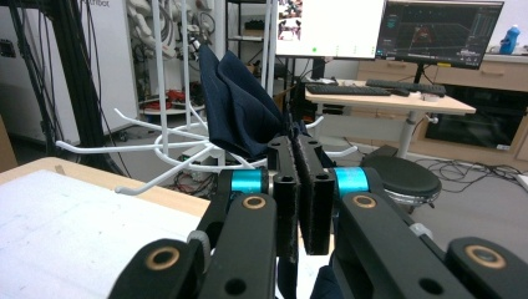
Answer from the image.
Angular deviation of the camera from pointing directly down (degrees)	65
